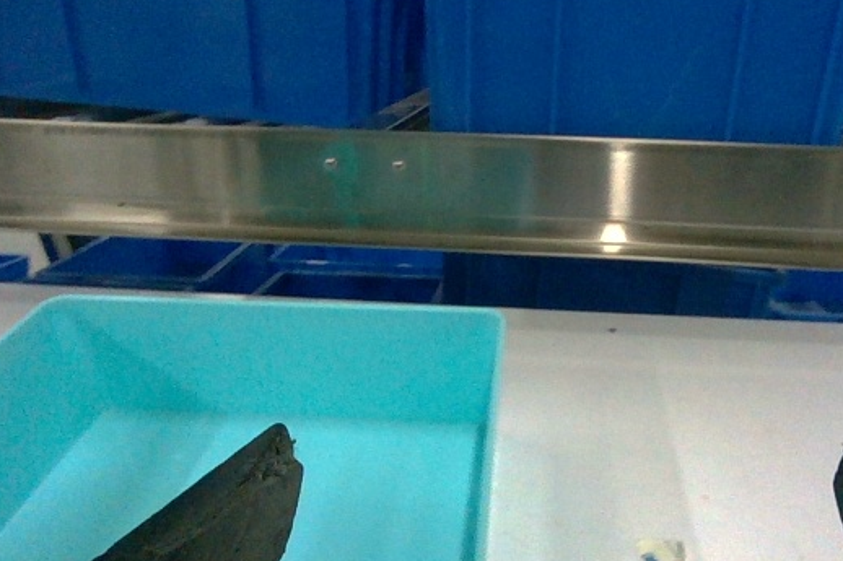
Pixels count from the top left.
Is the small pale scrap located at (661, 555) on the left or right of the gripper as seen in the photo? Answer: Hmm, right.
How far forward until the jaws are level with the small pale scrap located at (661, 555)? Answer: 18 centimetres.
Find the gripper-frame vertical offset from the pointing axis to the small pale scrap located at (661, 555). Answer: Move 26 centimetres down.
